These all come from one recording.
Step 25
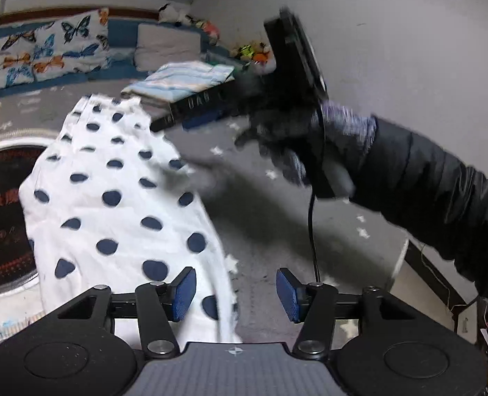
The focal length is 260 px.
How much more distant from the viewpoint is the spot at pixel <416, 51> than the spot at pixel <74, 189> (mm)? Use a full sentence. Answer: Along the viewing axis, the spot at pixel <416, 51> lies beyond the spot at pixel <74, 189> by 989 mm.
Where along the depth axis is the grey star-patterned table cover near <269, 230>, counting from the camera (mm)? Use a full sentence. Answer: Along the camera's viewing axis, the grey star-patterned table cover near <269, 230> is 321 mm out.
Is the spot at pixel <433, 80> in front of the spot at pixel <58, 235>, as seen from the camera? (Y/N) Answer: N
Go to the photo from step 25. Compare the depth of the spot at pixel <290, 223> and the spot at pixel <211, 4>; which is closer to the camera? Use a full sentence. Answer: Out of the spot at pixel <290, 223> and the spot at pixel <211, 4>, closest to the camera is the spot at pixel <290, 223>.
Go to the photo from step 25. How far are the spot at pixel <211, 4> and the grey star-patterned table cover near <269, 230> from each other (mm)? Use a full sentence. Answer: distance from the spot at pixel <211, 4> to the grey star-patterned table cover near <269, 230> is roughly 2924 mm
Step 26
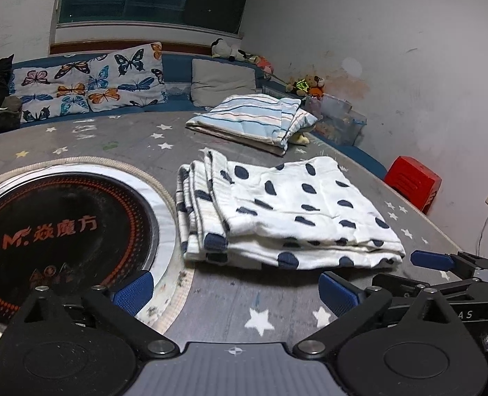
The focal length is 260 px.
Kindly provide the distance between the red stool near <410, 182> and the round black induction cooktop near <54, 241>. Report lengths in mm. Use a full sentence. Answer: Measured point to point, the red stool near <410, 182> and the round black induction cooktop near <54, 241> are 1571 mm apart.
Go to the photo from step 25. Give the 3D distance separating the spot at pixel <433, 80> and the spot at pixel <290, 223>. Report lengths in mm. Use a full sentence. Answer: Going straight from the spot at pixel <433, 80> to the spot at pixel <290, 223> covers 1667 mm.
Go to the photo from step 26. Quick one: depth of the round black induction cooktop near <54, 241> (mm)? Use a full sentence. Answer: The depth of the round black induction cooktop near <54, 241> is 205 mm.
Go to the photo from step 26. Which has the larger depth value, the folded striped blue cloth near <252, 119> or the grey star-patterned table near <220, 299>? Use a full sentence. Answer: Of the folded striped blue cloth near <252, 119> and the grey star-patterned table near <220, 299>, the one with the larger depth is the folded striped blue cloth.
